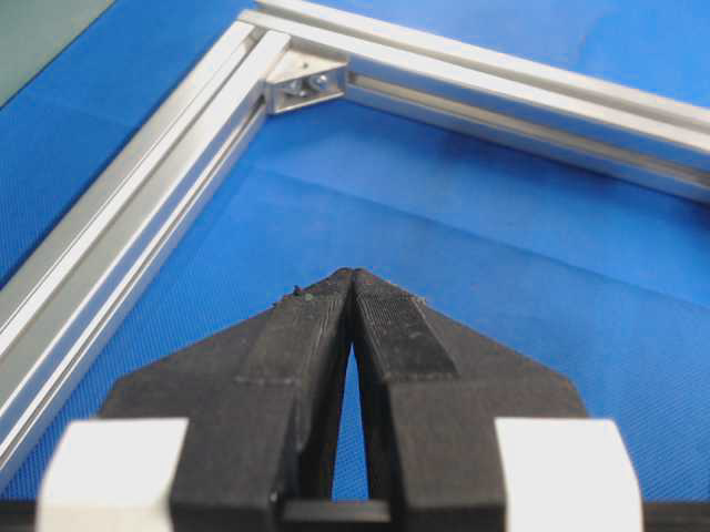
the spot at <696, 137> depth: 27.2 cm
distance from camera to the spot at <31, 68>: 33.0 cm
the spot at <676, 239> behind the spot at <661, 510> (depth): 21.6 cm
